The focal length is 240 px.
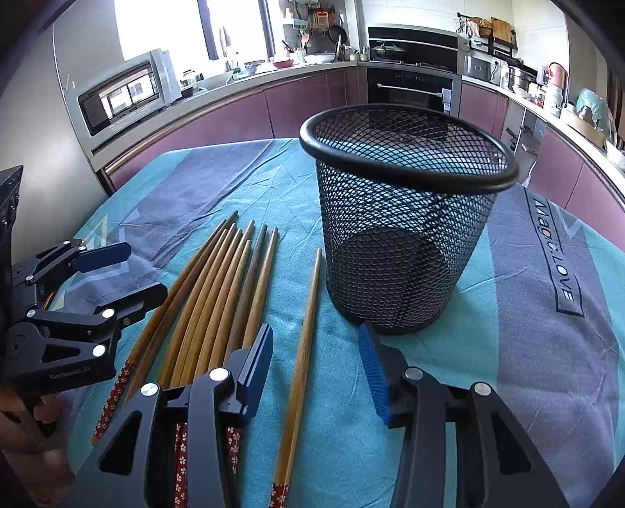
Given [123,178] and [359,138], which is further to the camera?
[123,178]

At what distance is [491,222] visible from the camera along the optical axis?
0.559ft

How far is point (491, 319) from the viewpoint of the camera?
0.120 m

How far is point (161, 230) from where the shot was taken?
0.708 ft

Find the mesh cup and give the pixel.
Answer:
(402,219)

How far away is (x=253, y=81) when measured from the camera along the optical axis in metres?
0.720

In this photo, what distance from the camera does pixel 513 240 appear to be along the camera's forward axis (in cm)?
15.5

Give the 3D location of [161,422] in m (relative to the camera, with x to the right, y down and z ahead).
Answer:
(-0.048, 0.048, 0.053)

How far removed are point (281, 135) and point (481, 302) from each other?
1155 millimetres

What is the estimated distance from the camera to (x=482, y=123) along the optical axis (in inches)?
54.20

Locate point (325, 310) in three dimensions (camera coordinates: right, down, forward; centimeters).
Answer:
(0.7, 2.3, 14.1)

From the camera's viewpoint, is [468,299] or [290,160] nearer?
[468,299]

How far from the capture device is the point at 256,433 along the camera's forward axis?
0.323 ft

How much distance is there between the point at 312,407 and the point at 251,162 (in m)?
0.277

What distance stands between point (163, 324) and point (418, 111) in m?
0.201

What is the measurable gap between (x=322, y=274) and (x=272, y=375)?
0.072 metres

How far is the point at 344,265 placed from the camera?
10.6 cm
